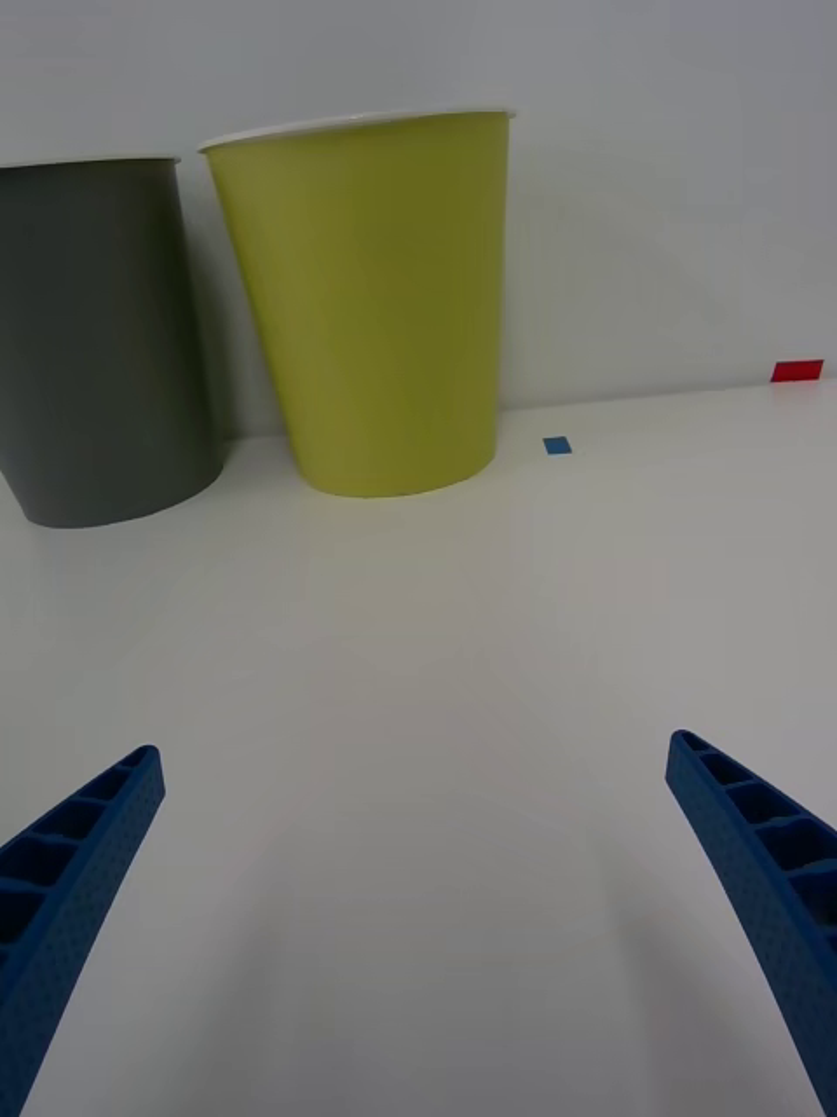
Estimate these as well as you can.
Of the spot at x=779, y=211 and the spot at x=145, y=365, the spot at x=779, y=211 is higher.
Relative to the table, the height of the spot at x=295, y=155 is 0.217 metres.
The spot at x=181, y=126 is 0.254 metres above the table.
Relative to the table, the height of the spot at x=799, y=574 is 0.000 metres.
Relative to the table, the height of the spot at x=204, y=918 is 0.000 metres.
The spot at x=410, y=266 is 0.152 metres above the table.
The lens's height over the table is 0.196 metres.
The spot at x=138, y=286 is 0.156 metres above the table.
